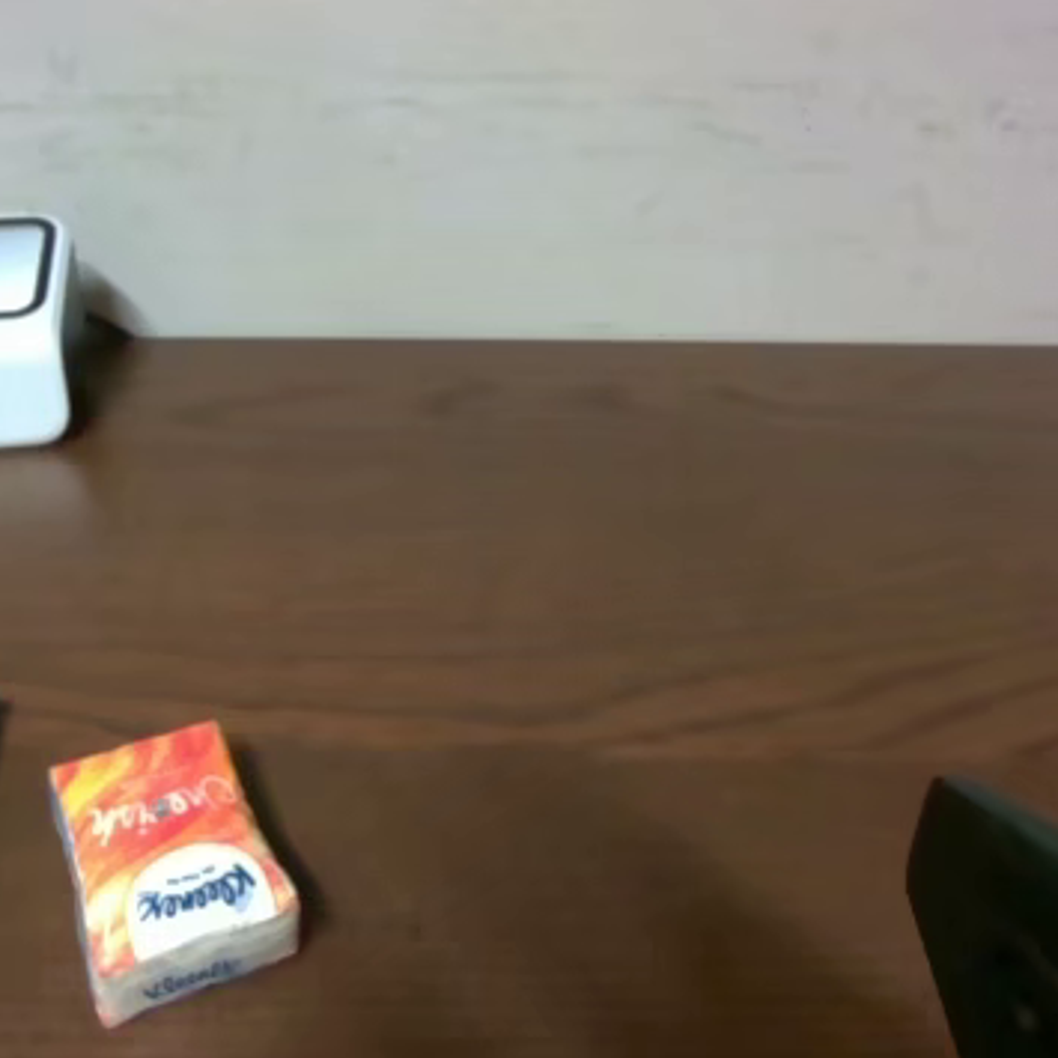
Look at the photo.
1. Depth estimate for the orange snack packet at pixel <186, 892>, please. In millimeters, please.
242 mm.
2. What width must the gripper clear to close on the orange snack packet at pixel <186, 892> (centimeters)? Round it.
5 cm.
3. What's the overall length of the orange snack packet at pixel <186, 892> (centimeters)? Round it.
7 cm.
